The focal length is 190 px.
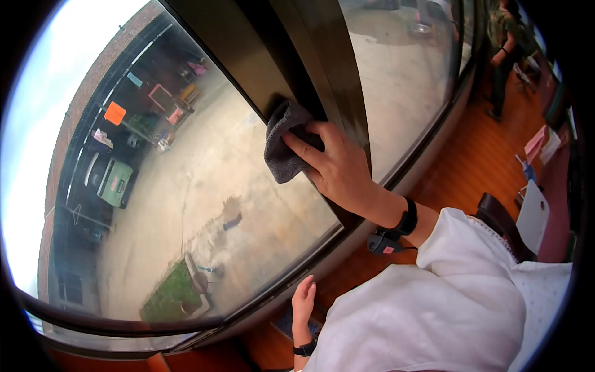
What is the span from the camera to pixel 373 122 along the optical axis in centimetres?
188.7

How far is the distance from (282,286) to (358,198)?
0.716 meters

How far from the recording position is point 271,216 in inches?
73.27

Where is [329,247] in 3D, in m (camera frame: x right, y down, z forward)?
(0.165, 0.257, 0.792)

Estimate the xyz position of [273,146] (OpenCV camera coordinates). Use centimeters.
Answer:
(-2.2, -5.0, 22.5)

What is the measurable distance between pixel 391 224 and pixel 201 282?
212.8 cm

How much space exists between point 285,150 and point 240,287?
6.137 feet

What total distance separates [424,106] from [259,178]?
79.43 inches

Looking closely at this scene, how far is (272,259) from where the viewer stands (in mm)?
1727

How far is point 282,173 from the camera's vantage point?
9.44 inches

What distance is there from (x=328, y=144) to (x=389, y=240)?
7.26 inches

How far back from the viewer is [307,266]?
794 millimetres

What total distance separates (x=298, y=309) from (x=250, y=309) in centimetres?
52.0

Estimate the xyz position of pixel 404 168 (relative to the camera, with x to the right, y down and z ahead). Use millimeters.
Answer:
(539, -93, 795)

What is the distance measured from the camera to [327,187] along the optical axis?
0.244 metres

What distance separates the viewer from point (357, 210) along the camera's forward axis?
24.6 centimetres

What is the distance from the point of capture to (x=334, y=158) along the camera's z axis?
0.220 meters

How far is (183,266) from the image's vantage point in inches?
80.13
